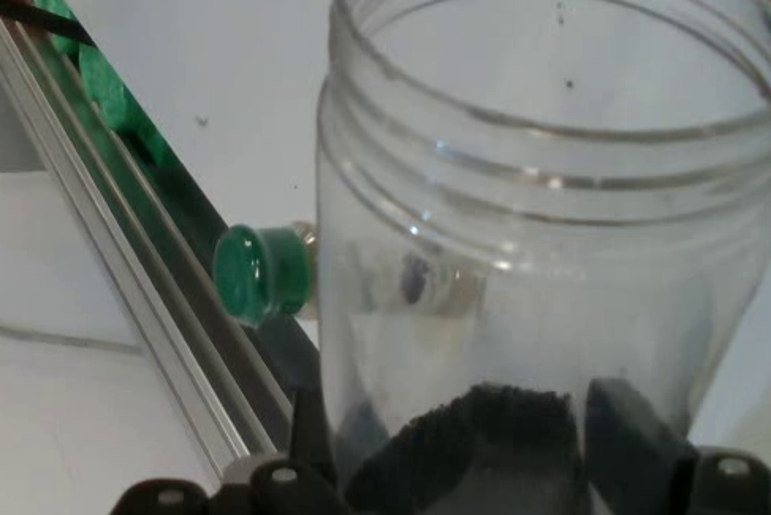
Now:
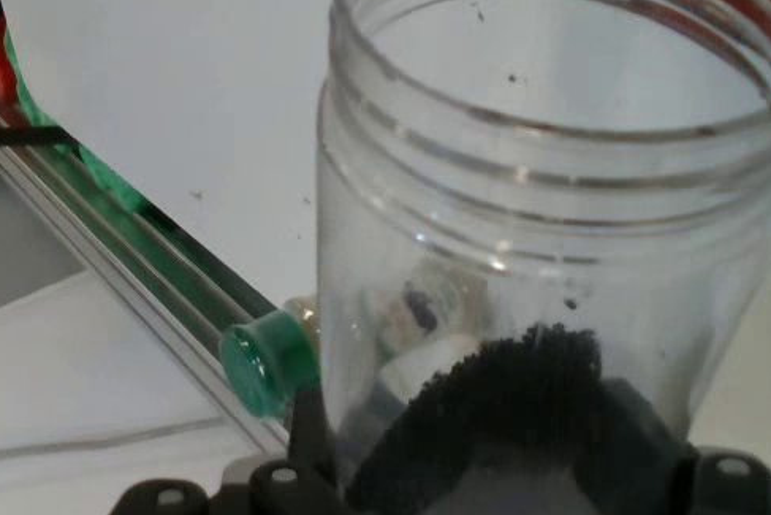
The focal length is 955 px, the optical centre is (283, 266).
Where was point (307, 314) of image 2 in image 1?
[310, 239]
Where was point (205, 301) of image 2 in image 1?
[158, 234]
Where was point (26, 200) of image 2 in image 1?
[5, 85]
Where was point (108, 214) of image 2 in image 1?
[86, 124]
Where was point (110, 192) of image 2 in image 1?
[94, 104]
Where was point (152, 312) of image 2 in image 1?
[103, 228]
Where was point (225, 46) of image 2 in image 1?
out of view
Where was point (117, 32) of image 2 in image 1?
out of view
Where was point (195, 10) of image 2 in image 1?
out of view
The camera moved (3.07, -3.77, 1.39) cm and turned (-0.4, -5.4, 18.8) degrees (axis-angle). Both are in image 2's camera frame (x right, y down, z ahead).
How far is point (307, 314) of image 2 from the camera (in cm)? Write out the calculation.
In image 1: (310, 239)
Lens distortion: small
Without the rotation = (310, 239) rotated by (0.4, 5.4, -18.8) degrees = (388, 210)
Shift in y = 210 − 314 = -104 px
Pixels from centre = 210 − 266 = -56 px
Depth = (focal length × move down − pixels from centre × move ahead) / shift = (955 × (-3.77) − (-56) × 1.39) / (-104) = (-3600.35 − (-77.84)) / (-104) = -3522.51 / (-104) = 33.9 cm
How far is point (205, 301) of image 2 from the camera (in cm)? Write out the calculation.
In image 1: (158, 234)
Lens distortion: small
Without the rotation = (158, 234) rotated by (0.4, 5.4, -18.8) degrees = (242, 255)
Shift in y = 255 − 301 = -46 px
Pixels from centre = 255 − 266 = -11 px
Depth = (focal length × move down − pixels from centre × move ahead) / shift = (955 × (-3.77) − (-11) × 1.39) / (-46) = (-3600.35 − (-15.29)) / (-46) = -3585.06 / (-46) = 77.9 cm
